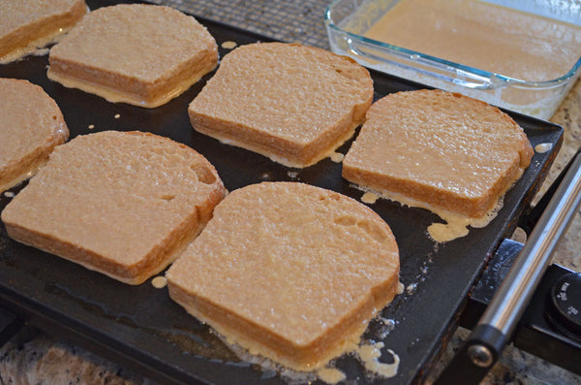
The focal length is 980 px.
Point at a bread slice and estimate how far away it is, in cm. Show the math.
Pixel: (288, 272)
Edge pixels: (168, 277), (398, 266)
Size in pixels = √((398 − 168)² + (277 − 266)²) = 230 px
Real size ≈ 12.2 cm
Depth = focal length × real size ÷ size in pixels = 980 × 12.2 ÷ 230 = 52.0 cm
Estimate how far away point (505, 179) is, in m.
0.58
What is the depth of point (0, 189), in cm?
59.7
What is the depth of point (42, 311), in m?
0.53
